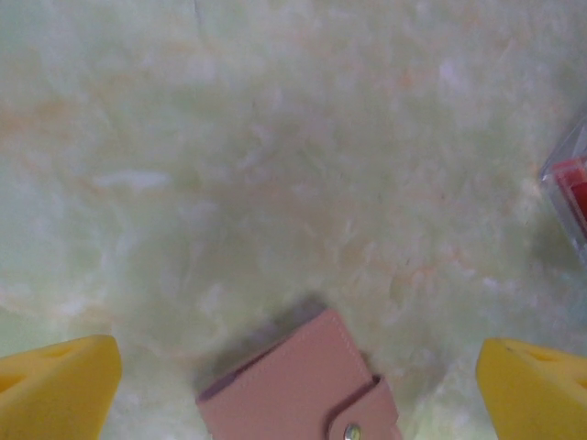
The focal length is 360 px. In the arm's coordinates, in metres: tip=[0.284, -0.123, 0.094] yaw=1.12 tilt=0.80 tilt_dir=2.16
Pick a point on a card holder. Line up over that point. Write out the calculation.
Card holder: pixel (308, 389)
Where the gripper would land: (217, 306)
Offset right in the image ≈ 0.040 m
Offset up in the image ≈ -0.036 m
Image right, in the arm's axes = (cos(yaw), sin(yaw)) = (cos(1.12), sin(1.12)) = (0.436, 0.900)
Image up, in the arm's axes = (-sin(yaw), cos(yaw)) = (-0.900, 0.436)
Move = offset right × image right + offset up × image up = 0.040 × (0.436, 0.900) + (-0.036) × (-0.900, 0.436) = (0.050, 0.020) m
Target = tip + move = (0.284, -0.123) + (0.050, 0.020) = (0.334, -0.103) m
Distance to move = √(0.050² + 0.020²) = 0.054 m
Lined up already (within 0.02 m)? 0.054 ≥ 0.02, so no
